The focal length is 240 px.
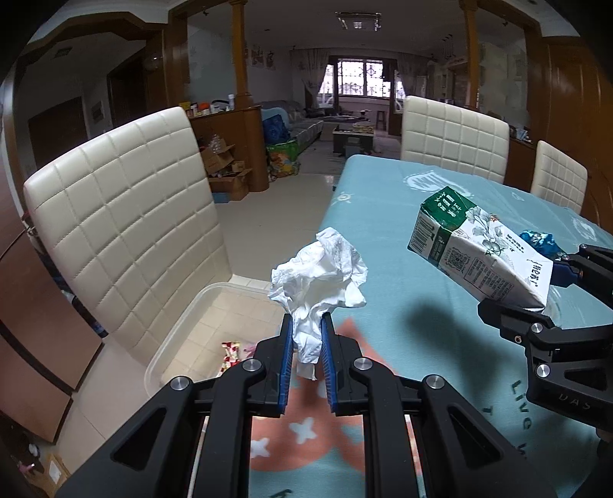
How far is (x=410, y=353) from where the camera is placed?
0.548 feet

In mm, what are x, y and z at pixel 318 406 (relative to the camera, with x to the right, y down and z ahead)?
(8, 101, 140)

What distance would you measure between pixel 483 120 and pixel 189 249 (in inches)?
37.47

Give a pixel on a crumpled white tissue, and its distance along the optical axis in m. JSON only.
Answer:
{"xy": [320, 274], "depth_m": 0.122}

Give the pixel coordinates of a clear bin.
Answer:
(180, 333)

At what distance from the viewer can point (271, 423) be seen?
131mm

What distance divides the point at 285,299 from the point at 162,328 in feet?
1.510

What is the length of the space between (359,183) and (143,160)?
1.403ft

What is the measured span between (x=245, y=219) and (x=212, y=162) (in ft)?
2.271

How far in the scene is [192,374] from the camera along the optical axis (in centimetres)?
45.0

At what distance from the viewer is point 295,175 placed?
260.3 cm

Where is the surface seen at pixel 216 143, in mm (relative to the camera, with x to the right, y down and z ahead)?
(-845, -1088, 1893)

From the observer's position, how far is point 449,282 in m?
0.224

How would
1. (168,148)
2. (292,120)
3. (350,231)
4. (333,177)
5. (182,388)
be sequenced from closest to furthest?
(182,388)
(350,231)
(168,148)
(333,177)
(292,120)

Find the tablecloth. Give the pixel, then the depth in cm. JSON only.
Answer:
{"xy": [387, 245], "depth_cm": 27.8}

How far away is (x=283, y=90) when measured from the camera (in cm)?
416.1

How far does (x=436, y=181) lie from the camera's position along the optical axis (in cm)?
45.8

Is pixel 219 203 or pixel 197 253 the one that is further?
pixel 219 203

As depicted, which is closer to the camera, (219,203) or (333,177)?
(219,203)

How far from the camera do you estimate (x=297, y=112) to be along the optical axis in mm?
4377
